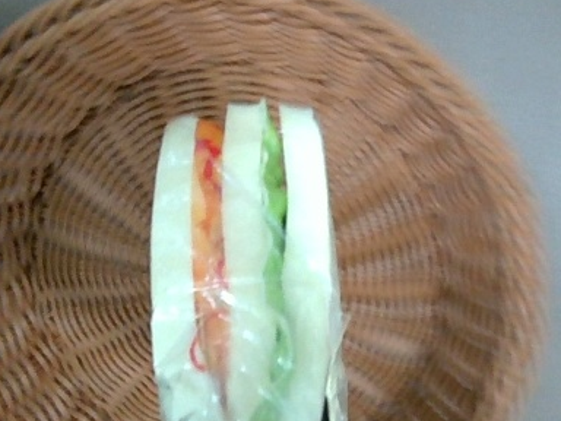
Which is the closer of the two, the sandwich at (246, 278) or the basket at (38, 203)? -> The sandwich
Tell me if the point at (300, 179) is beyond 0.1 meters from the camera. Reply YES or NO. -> YES
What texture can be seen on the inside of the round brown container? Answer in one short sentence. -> It has a woven texture with strands that spread out from the middle.
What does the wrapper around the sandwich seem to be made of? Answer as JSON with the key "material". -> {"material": "clear plastic"}
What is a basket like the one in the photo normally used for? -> It is normally used for holding or carrying things such as food.
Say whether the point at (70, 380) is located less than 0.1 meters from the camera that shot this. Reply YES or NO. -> NO
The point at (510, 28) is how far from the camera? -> ~0.260 meters
